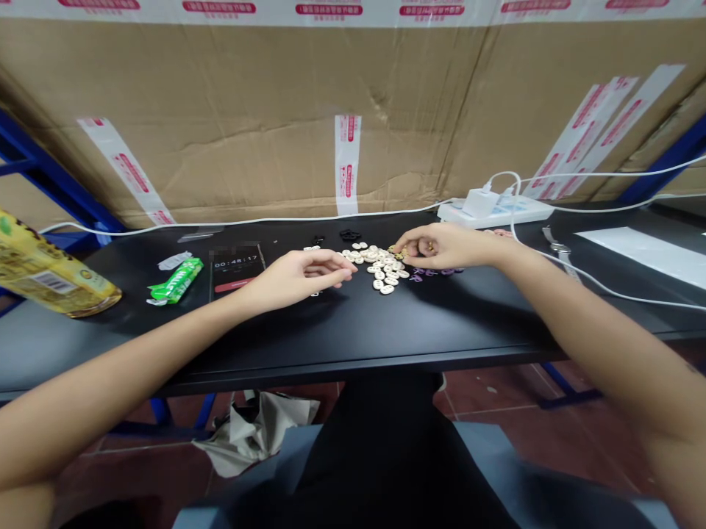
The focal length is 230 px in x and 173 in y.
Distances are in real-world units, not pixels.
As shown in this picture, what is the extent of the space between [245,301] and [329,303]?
10.2 cm

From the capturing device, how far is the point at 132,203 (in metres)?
0.446

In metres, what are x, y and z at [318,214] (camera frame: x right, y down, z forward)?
(-0.073, -0.141, 0.485)

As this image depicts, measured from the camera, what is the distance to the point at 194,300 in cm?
30.3

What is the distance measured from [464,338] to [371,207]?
1.229 ft

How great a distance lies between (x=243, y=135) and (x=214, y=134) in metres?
0.045

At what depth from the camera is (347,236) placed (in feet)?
1.378

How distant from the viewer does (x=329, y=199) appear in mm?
487

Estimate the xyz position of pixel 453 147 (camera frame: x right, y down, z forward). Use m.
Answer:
(0.186, -0.289, 0.438)

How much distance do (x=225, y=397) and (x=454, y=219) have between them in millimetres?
1125

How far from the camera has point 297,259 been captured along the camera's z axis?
0.781ft

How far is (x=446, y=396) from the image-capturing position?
90.2 centimetres

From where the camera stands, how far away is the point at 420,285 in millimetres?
318

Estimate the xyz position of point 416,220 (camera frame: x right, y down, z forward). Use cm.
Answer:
(14.5, -13.5, 54.1)

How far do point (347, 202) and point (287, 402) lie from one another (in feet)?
2.922

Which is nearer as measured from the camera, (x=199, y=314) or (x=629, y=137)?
(x=199, y=314)

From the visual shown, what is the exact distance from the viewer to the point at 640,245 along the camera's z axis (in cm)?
40.4

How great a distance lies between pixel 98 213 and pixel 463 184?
0.732 meters

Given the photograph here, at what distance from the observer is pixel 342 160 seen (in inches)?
17.23
